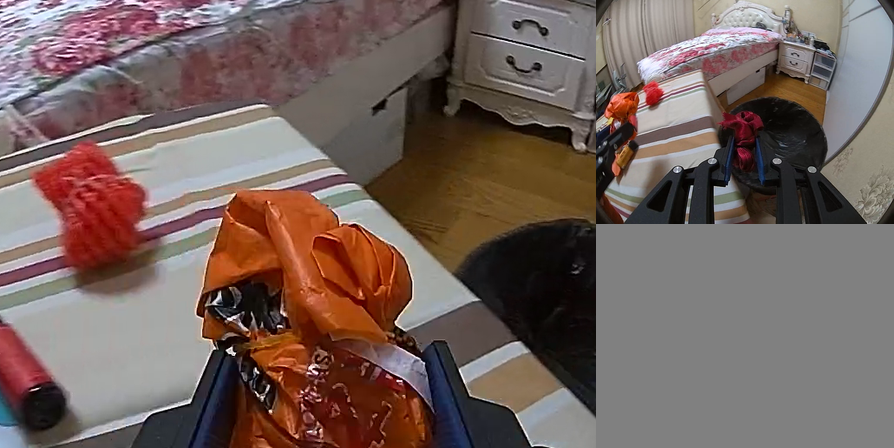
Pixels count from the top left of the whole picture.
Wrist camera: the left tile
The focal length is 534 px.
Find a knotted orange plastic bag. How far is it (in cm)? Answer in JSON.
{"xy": [312, 353], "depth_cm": 10.6}
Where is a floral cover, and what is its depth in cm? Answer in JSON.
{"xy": [164, 13], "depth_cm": 73.3}
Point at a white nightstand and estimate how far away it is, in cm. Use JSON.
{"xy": [534, 43], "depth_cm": 160.0}
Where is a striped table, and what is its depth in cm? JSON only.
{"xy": [164, 327], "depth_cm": 23.8}
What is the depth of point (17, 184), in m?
0.338
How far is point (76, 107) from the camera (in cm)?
57.8
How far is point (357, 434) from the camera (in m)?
0.099
